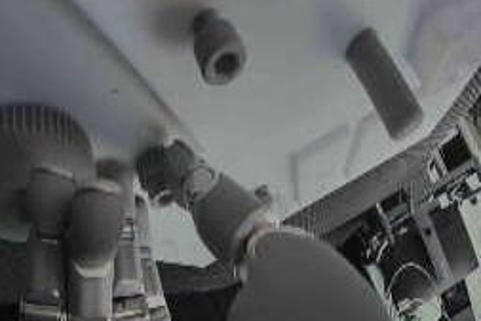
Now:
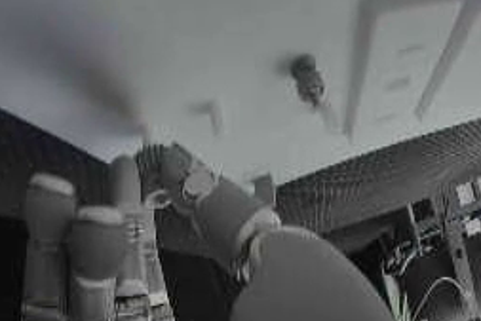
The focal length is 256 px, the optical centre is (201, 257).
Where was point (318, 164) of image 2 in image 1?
[281, 218]
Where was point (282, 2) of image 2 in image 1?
[246, 174]
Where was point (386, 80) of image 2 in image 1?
[314, 176]
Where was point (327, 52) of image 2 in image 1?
[274, 178]
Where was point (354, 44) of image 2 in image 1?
[290, 170]
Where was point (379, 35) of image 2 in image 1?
[303, 167]
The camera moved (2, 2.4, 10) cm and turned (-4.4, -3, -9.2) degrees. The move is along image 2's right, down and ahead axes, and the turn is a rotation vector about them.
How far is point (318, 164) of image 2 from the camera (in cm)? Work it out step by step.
Same point in image 1: (281, 218)
Lens distortion: too large to triangulate
Depth: about 23.0 cm
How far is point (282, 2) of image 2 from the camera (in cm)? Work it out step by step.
Same point in image 1: (246, 174)
Lens distortion: too large to triangulate
Depth: about 8.0 cm
